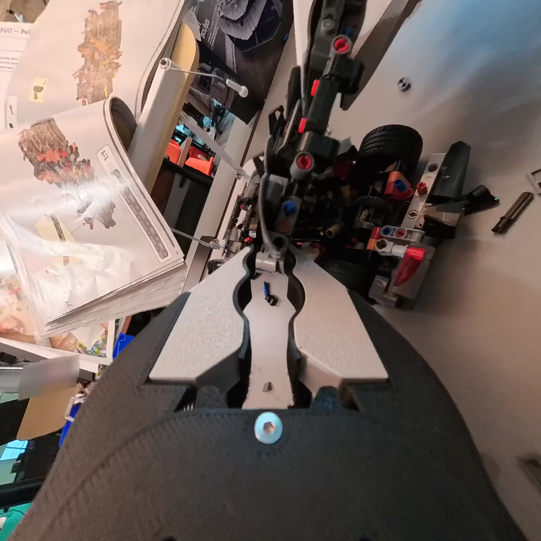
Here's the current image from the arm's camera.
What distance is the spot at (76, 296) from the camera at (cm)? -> Maybe 25 cm.
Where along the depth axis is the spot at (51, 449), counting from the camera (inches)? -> 86 in, roughly.
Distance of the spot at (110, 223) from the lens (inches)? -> Depth: 9 in.
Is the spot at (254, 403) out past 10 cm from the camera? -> yes
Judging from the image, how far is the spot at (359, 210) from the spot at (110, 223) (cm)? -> ~23 cm
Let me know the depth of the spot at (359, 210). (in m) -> It's about 0.17 m away.
